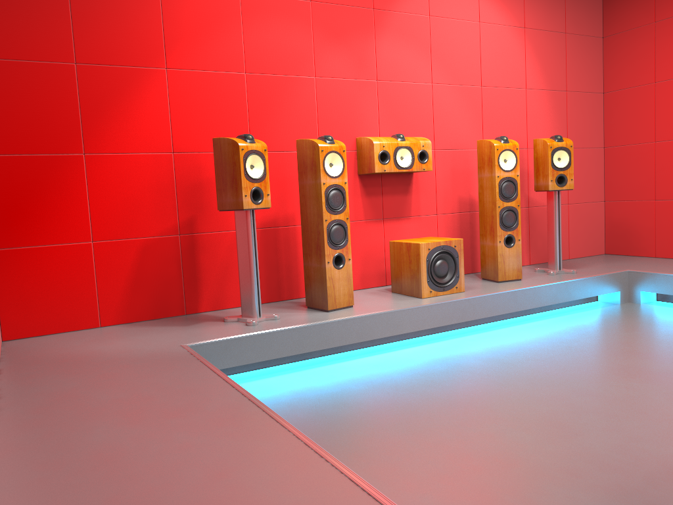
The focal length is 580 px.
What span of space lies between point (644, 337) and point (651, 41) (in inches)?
113

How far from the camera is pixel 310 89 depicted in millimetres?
3957

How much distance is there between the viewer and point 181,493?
1.39m

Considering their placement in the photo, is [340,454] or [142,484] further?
[340,454]

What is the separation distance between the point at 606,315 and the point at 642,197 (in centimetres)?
164

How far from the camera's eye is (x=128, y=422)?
6.14 feet

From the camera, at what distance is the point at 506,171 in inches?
164

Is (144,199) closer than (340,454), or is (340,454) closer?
(340,454)

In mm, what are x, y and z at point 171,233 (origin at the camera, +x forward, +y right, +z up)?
(3561, -1010, 118)

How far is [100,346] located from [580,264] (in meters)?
3.88

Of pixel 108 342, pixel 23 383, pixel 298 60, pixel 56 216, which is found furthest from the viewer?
pixel 298 60

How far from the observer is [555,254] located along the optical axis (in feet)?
14.8

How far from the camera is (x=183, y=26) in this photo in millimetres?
3526

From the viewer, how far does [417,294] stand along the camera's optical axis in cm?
380

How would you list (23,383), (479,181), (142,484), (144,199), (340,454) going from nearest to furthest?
(142,484) → (340,454) → (23,383) → (144,199) → (479,181)

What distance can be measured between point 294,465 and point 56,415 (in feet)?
3.14

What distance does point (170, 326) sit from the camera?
131 inches

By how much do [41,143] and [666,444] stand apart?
129 inches

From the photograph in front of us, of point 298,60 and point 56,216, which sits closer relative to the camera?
point 56,216

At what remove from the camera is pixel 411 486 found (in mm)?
1862

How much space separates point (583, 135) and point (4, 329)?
4.82 meters

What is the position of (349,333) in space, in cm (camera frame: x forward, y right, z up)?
(329, 7, -46)

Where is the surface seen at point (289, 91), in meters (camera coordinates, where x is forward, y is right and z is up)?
(3.88, -0.31, 1.07)
